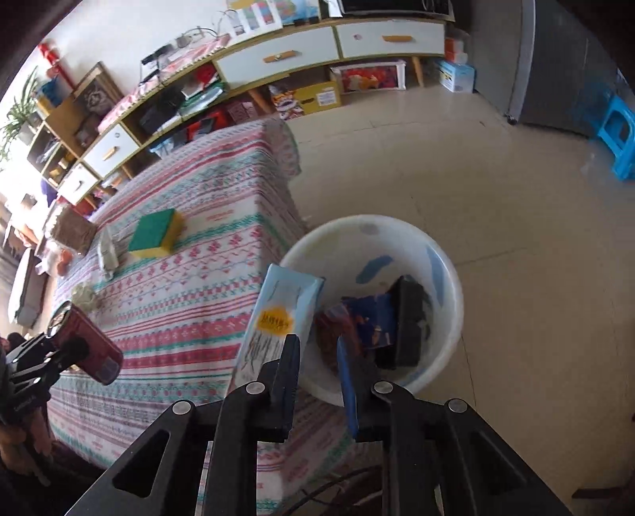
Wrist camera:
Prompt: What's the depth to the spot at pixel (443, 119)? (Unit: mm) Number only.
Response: 718

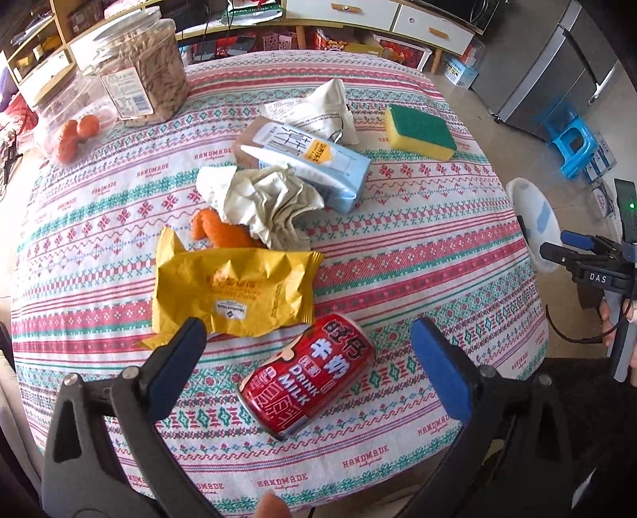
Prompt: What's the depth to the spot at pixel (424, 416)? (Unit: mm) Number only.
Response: 163

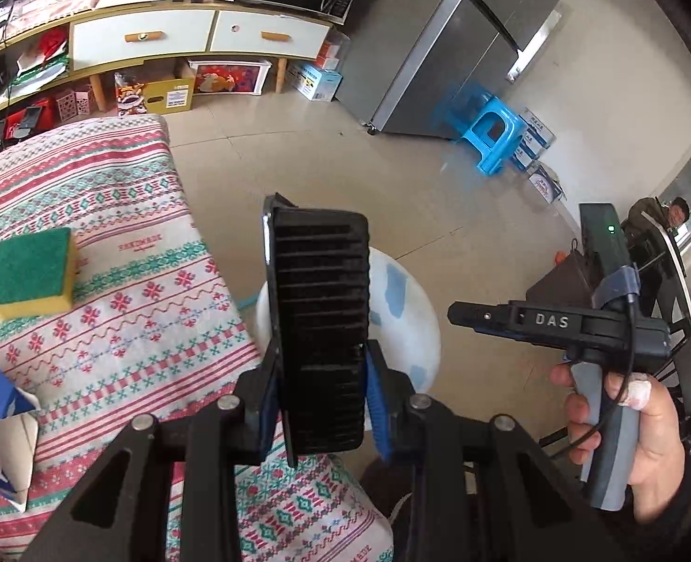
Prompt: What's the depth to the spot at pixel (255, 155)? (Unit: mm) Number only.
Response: 787

